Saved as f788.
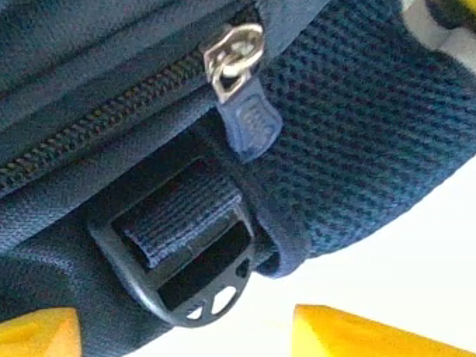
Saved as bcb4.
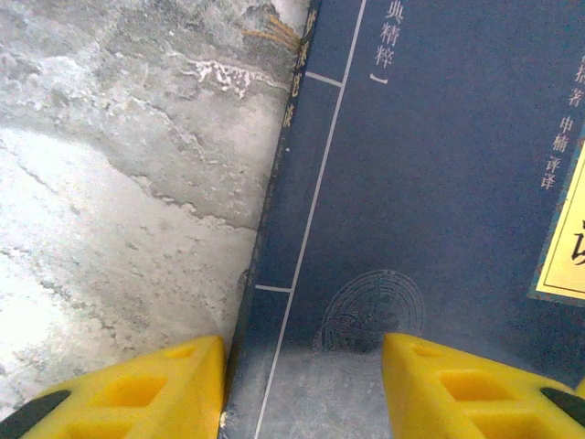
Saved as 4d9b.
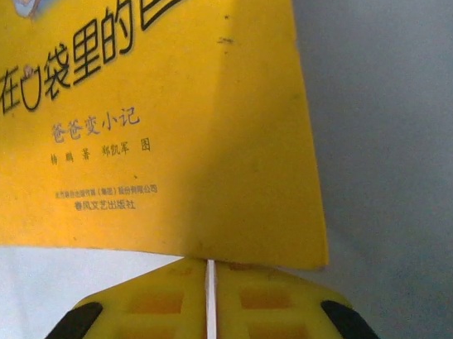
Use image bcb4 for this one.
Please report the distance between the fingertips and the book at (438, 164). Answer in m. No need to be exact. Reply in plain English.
0.06 m from the fingertips.

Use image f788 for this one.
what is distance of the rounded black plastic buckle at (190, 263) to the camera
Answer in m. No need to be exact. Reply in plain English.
Its depth is about 0.12 m.

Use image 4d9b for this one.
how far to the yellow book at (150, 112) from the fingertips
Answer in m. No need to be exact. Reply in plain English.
roughly 0.05 m

